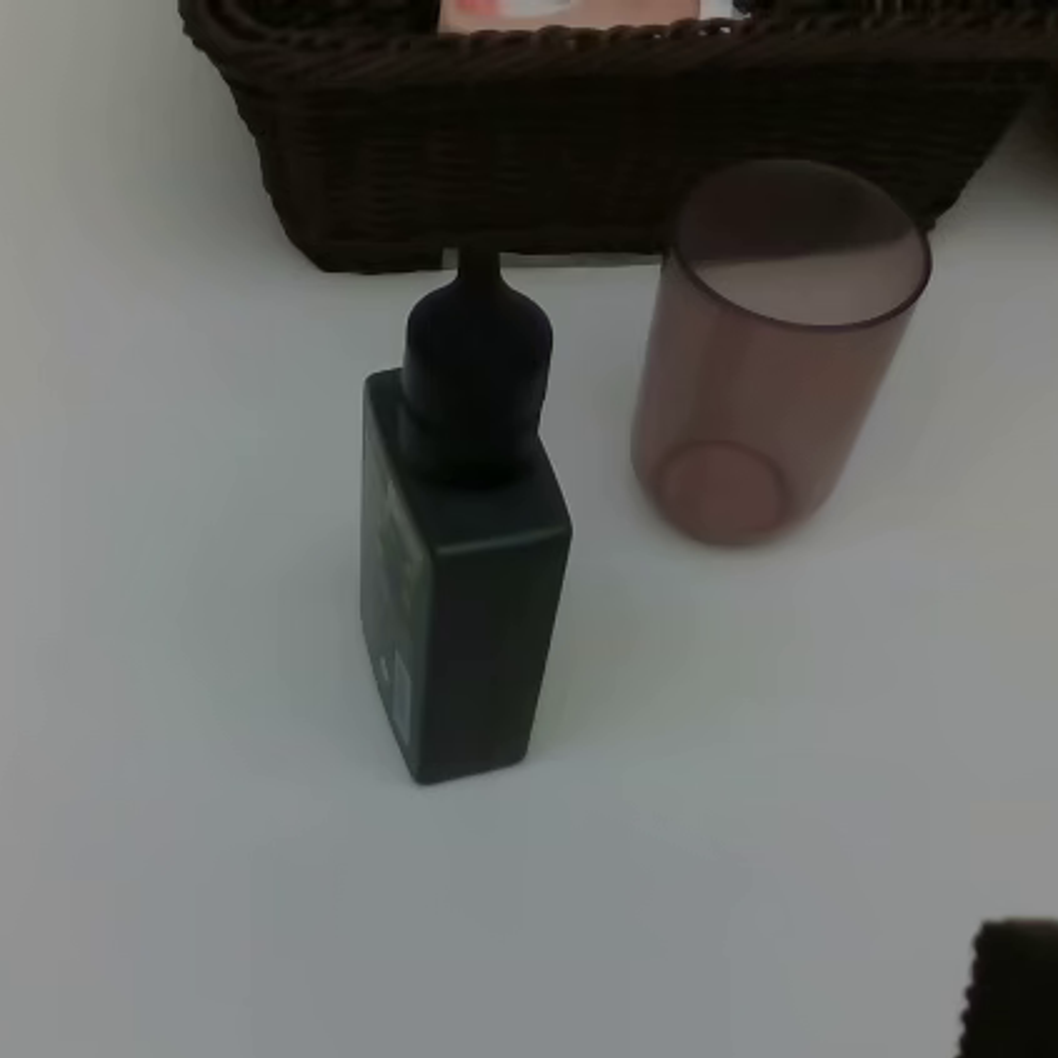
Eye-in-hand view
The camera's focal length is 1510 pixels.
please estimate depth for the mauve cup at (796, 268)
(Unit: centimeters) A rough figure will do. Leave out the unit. 41
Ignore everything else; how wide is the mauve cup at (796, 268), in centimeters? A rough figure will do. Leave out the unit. 6
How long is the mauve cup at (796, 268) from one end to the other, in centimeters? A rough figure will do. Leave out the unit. 11
